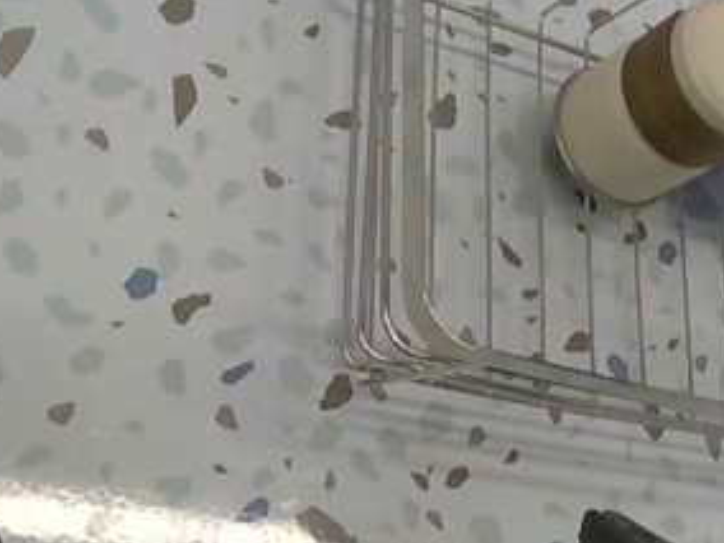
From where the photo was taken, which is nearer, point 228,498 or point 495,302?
point 228,498

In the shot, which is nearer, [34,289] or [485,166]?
[34,289]

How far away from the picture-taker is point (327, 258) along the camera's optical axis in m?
0.453

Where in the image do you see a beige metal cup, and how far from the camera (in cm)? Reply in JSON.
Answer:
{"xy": [674, 100], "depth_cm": 44.5}

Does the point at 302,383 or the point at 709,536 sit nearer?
the point at 302,383

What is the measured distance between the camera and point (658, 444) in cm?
50.1

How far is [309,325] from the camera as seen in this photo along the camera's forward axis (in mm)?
437

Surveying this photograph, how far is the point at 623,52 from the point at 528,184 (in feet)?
0.266

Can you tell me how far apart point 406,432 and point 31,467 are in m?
0.162

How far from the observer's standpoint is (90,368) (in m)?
0.387

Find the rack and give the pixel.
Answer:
(432, 296)

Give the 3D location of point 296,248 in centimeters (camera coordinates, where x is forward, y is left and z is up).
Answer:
(44.7, 2.9, 1.0)

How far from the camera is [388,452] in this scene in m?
0.432

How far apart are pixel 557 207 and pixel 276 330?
0.584 ft

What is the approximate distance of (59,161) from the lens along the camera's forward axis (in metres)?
0.411

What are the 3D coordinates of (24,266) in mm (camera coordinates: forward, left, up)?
(389, 133, 2)

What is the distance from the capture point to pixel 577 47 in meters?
0.565

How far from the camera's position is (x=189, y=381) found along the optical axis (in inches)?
15.87

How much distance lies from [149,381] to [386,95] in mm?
182
